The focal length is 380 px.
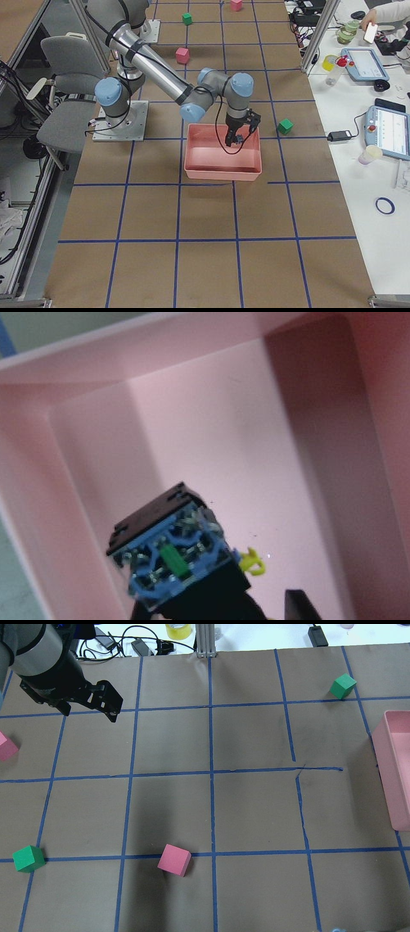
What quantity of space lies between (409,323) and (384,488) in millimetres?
122

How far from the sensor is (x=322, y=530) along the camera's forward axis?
11.30 inches

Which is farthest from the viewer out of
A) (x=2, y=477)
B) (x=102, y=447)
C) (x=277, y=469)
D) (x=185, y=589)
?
(x=277, y=469)

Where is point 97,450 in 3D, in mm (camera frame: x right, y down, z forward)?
(-73, -10, 255)

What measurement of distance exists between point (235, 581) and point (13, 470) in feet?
0.38

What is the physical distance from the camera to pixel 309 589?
0.953ft

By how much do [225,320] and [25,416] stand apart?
123mm

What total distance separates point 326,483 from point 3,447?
0.21 metres

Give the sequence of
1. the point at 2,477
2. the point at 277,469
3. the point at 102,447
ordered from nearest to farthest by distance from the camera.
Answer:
the point at 2,477 → the point at 102,447 → the point at 277,469

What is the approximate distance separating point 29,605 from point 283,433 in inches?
8.57

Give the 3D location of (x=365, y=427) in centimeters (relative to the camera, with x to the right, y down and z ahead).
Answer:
(11.8, -2.8, 28.4)

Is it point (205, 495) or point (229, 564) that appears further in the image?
point (205, 495)

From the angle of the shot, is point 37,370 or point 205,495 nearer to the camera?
point 37,370

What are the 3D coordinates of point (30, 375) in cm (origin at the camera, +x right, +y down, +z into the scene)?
(-7.8, -4.1, 16.8)

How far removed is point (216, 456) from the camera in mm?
269

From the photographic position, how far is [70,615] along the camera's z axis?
0.18m

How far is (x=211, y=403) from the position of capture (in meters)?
0.26

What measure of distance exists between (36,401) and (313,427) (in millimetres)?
187

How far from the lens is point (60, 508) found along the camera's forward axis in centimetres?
22.2

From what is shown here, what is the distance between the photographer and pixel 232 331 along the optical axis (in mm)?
219

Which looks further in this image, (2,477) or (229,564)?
(2,477)

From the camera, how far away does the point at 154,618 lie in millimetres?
130

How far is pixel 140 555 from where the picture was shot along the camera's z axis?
120 mm
